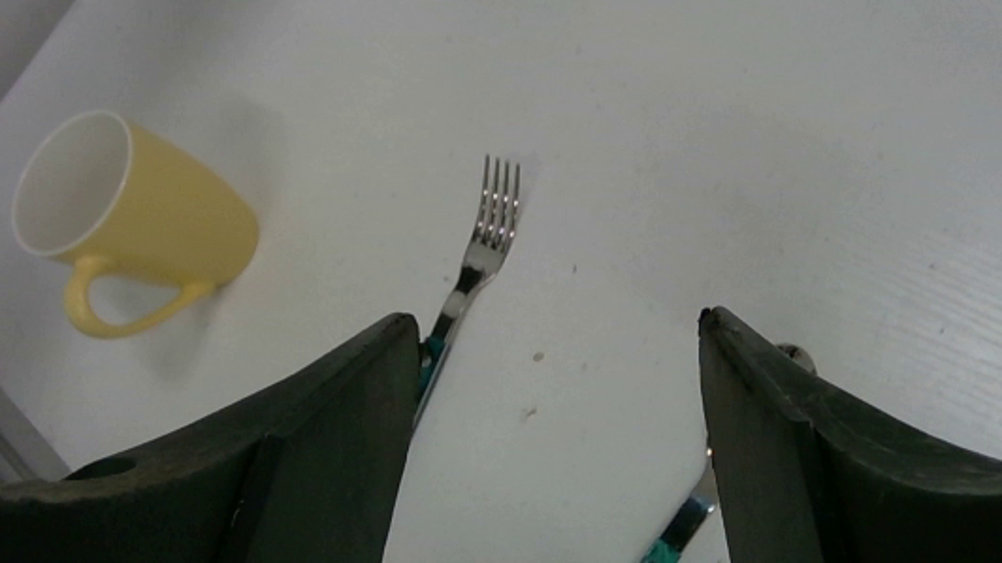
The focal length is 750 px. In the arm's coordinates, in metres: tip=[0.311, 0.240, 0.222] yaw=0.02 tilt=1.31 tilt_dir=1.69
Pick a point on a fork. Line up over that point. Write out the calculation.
Fork: at (494, 232)
Spot straight below the gripper: (728, 449)
Offset right in the image ≈ -0.113 m
Offset up in the image ≈ 0.116 m
Image right, in the arm's axes = (cos(yaw), sin(yaw)) = (cos(0.02), sin(0.02)) = (1.000, 0.020)
Image up, in the arm's axes = (-sin(yaw), cos(yaw)) = (-0.020, 1.000)
Move = offset right × image right + offset up × image up = -0.113 × (1.000, 0.020) + 0.116 × (-0.020, 1.000) = (-0.115, 0.114) m
Goal = tip + move = (0.311, 0.240) + (-0.115, 0.114) = (0.196, 0.354) m
Distance to move = √((-0.115)² + 0.114²) = 0.162 m
Lined up before the move (within 0.02 m)? 0.162 ≥ 0.02, so no
